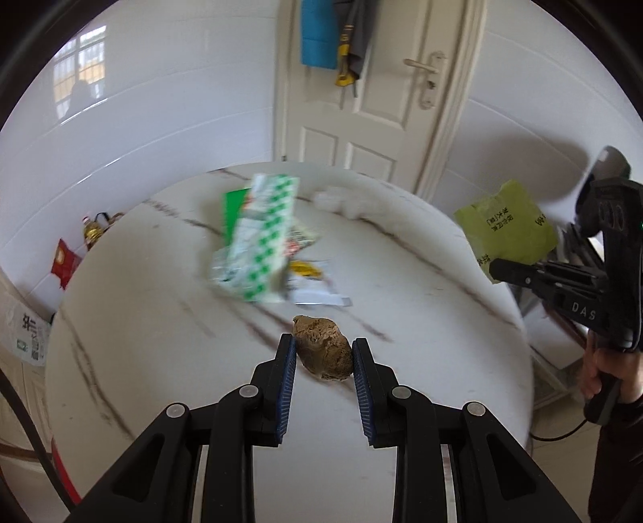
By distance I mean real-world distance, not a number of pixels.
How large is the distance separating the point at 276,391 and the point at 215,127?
4.380ft

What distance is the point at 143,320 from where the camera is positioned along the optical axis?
199mm

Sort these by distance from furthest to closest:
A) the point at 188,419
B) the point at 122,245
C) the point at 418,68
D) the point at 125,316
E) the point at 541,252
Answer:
the point at 418,68 → the point at 122,245 → the point at 125,316 → the point at 541,252 → the point at 188,419

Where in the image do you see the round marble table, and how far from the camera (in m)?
[402, 290], 0.244 m

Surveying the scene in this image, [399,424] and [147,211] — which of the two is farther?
[147,211]

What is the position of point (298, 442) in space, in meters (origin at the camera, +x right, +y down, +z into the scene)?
(-0.017, 0.122, 0.151)

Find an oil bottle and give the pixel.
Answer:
(92, 233)

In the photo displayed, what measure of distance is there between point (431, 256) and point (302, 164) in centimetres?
27.5

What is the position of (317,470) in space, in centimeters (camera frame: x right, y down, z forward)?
(-0.3, 14.0, 13.8)

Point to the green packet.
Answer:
(506, 229)

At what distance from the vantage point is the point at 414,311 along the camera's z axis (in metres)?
0.227

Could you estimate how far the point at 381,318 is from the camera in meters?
0.220

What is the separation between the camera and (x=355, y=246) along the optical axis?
0.279 meters

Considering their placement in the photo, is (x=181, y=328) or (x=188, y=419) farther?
(x=181, y=328)

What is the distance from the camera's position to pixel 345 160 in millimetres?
1287

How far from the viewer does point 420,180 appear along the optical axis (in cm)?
99.5

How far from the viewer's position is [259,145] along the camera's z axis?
4.247 feet

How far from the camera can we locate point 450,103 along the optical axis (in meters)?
0.693

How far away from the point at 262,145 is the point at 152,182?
25.46 inches

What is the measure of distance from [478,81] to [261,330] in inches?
38.26
